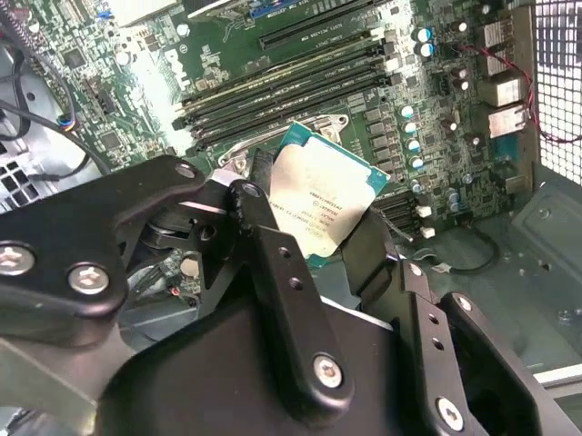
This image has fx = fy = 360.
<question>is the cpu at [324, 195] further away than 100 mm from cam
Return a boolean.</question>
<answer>true</answer>
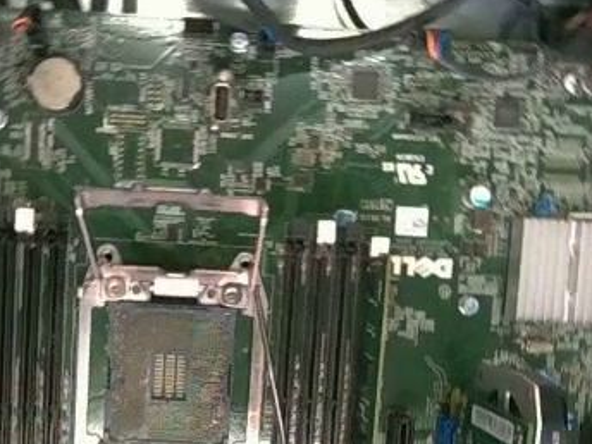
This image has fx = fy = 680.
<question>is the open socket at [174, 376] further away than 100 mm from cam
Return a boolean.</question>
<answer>true</answer>
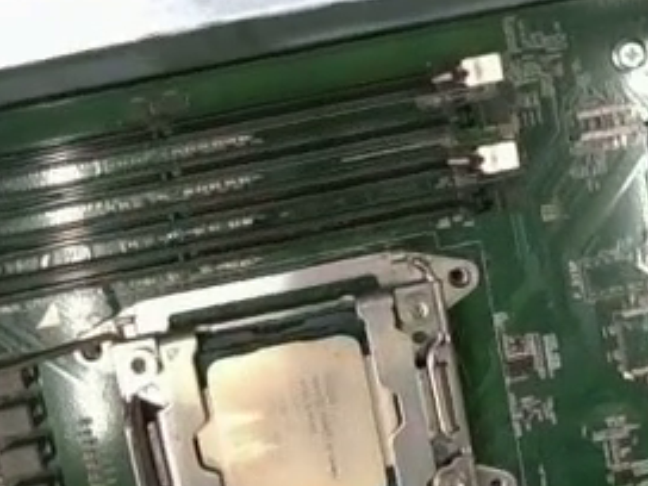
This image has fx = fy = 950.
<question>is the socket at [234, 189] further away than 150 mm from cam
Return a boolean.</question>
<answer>true</answer>
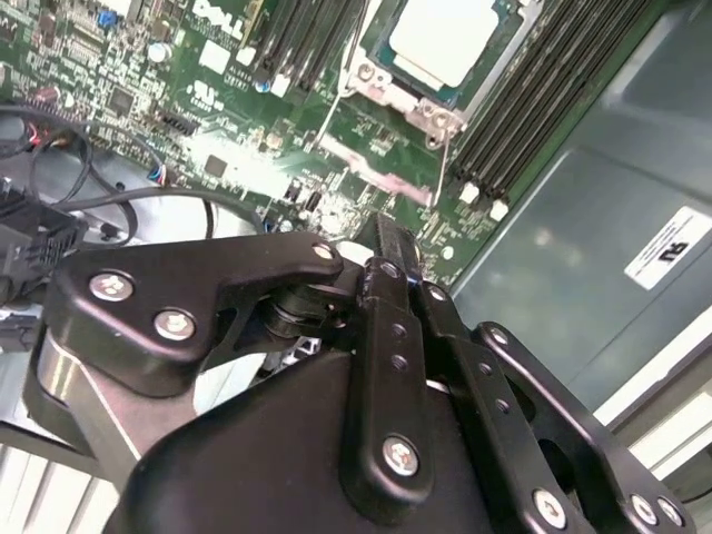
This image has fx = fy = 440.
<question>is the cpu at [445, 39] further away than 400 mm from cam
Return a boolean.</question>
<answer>false</answer>
